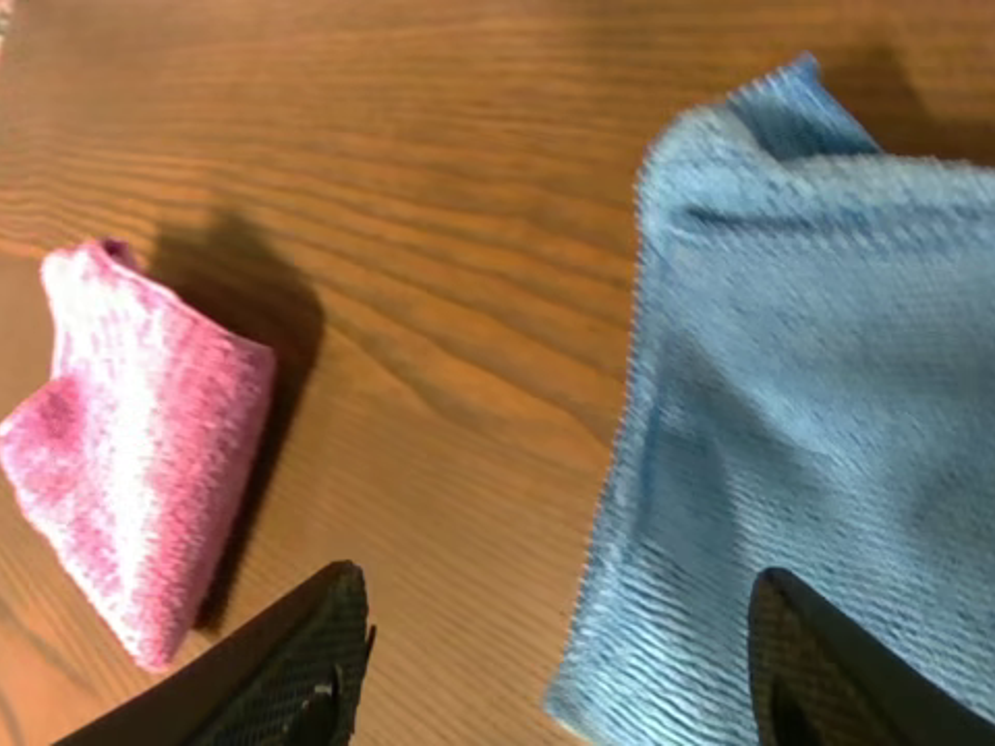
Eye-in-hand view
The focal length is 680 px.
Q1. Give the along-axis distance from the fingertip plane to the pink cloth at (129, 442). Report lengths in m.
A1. Something like 0.159 metres.

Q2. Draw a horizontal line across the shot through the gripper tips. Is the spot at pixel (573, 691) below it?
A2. Yes.

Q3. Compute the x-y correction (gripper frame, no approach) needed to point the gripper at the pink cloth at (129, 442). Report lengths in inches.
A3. Move 6.8 inches left and 2.6 inches down.

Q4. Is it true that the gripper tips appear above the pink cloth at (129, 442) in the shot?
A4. No.

